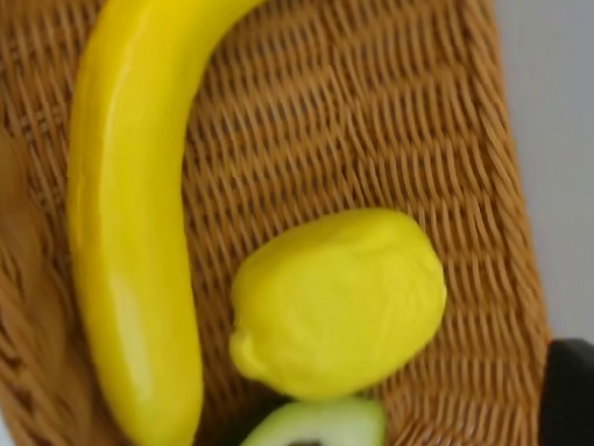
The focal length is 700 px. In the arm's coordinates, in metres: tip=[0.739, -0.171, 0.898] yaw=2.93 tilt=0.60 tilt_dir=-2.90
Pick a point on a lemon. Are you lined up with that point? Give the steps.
Lemon: pixel (338, 299)
Spot straight below the gripper: (77, 262)
Offset right in the image ~ 0.073 m
Offset up in the image ~ -0.015 m
Image right, in the arm's axes = (cos(yaw), sin(yaw)) = (cos(2.93), sin(2.93)) = (-0.978, 0.210)
Image up, in the arm's axes = (-sin(yaw), cos(yaw)) = (-0.210, -0.978)
Move = offset right * image right + offset up * image up = 0.073 * (-0.978, 0.210) + (-0.015) * (-0.210, -0.978) = (-0.068, 0.030) m
Goal = tip + move = (0.739, -0.171) + (-0.068, 0.030) = (0.671, -0.141) m
Length of the move = sqrt((-0.068)**2 + 0.030**2) = 0.074 m
Lined up (within 0.02 m)? 0.074 >= 0.02, so no
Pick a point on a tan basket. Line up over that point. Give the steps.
Tan basket: pixel (354, 96)
Spot straight below the gripper: (77, 262)
Offset right in the image ~ 0.121 m
Offset up in the image ~ 0.048 m
Image right, in the arm's axes = (cos(yaw), sin(yaw)) = (cos(2.93), sin(2.93)) = (-0.978, 0.210)
Image up, in the arm's axes = (-sin(yaw), cos(yaw)) = (-0.210, -0.978)
Move = offset right * image right + offset up * image up = 0.121 * (-0.978, 0.210) + 0.048 * (-0.210, -0.978) = (-0.128, -0.022) m
Goal = tip + move = (0.739, -0.171) + (-0.128, -0.022) = (0.611, -0.193) m
Length of the move = sqrt((-0.128)**2 + (-0.022)**2) = 0.130 m
Lined up before the move (within 0.02 m)? 0.130 >= 0.02, so no
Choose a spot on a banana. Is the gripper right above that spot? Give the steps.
Banana: pixel (165, 15)
Spot straight below the gripper: (77, 262)
Offset right in the image ~ 0.028 m
Offset up in the image ~ 0.073 m
Image right, in the arm's axes = (cos(yaw), sin(yaw)) = (cos(2.93), sin(2.93)) = (-0.978, 0.210)
Image up, in the arm's axes = (-sin(yaw), cos(yaw)) = (-0.210, -0.978)
Move = offset right * image right + offset up * image up = 0.028 * (-0.978, 0.210) + 0.073 * (-0.210, -0.978) = (-0.043, -0.066) m
Goal = tip + move = (0.739, -0.171) + (-0.043, -0.066) = (0.696, -0.237) m
Length of the move = sqrt((-0.043)**2 + (-0.066)**2) = 0.079 m
Lined up (within 0.02 m)? 0.079 >= 0.02, so no
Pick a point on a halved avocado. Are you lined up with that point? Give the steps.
Halved avocado: pixel (336, 437)
Spot straight below the gripper: (77, 262)
Offset right in the image ~ 0.087 m
Offset up in the image ~ -0.072 m
Image right, in the arm's axes = (cos(yaw), sin(yaw)) = (cos(2.93), sin(2.93)) = (-0.978, 0.210)
Image up, in the arm's axes = (-sin(yaw), cos(yaw)) = (-0.210, -0.978)
Move = offset right * image right + offset up * image up = 0.087 * (-0.978, 0.210) + (-0.072) * (-0.210, -0.978) = (-0.070, 0.089) m
Goal = tip + move = (0.739, -0.171) + (-0.070, 0.089) = (0.669, -0.082) m
Length of the move = sqrt((-0.070)**2 + 0.089**2) = 0.113 m
Lined up (within 0.02 m)? 0.113 >= 0.02, so no
